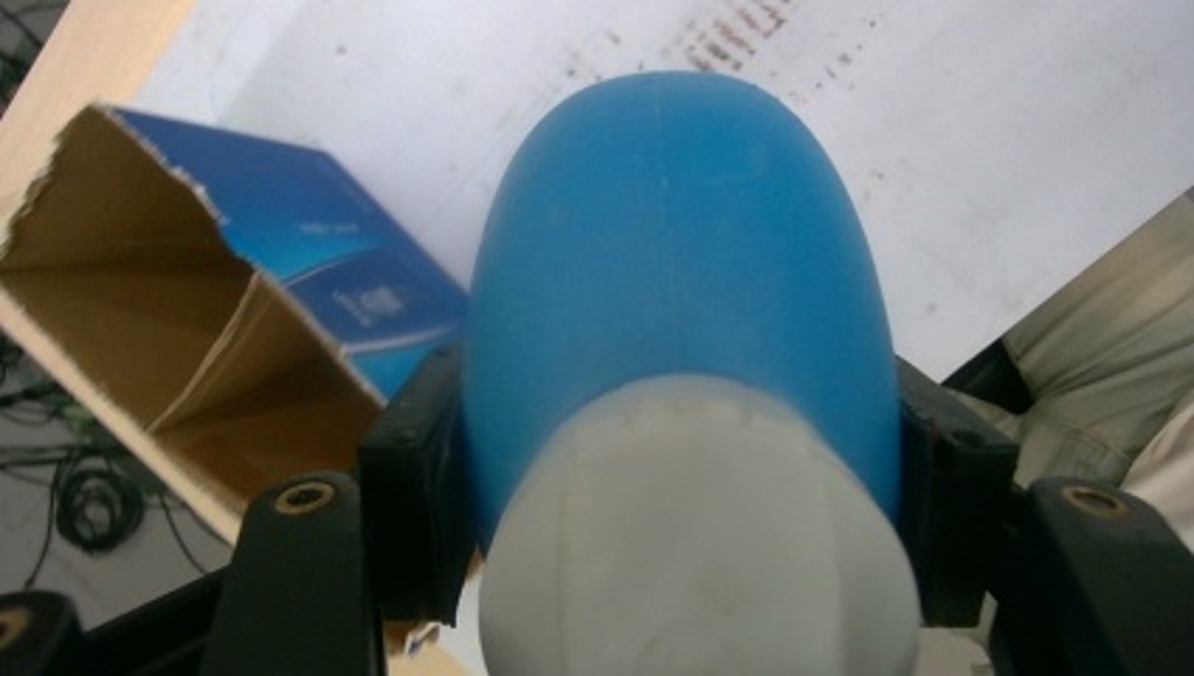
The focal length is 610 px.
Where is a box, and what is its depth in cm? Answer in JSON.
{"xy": [243, 305], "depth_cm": 25.4}
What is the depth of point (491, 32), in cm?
36.8
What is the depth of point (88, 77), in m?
0.43
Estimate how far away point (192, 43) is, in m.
0.40
